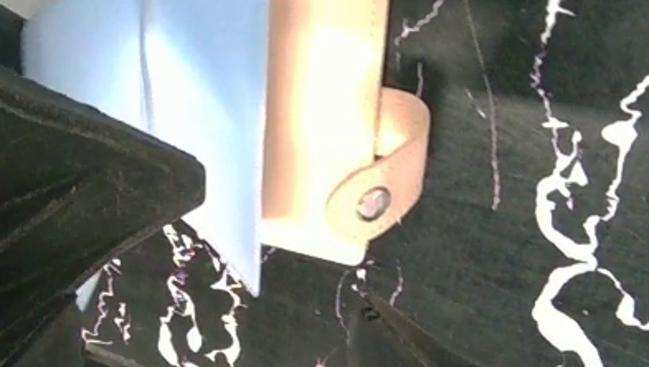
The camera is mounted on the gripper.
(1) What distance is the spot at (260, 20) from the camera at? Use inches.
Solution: 7.2
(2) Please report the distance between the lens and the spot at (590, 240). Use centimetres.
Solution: 20.7
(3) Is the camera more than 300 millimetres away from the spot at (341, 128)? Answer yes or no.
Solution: No.
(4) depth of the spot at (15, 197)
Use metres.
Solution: 0.133
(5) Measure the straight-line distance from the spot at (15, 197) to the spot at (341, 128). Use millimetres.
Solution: 94
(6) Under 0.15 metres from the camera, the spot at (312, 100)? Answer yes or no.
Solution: No.
